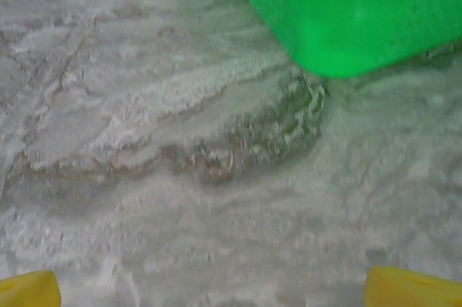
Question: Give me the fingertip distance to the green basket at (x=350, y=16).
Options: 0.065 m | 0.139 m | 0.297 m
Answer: 0.139 m

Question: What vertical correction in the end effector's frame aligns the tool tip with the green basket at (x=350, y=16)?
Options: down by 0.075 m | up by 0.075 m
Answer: up by 0.075 m

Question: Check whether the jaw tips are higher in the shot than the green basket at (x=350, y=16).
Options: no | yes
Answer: no

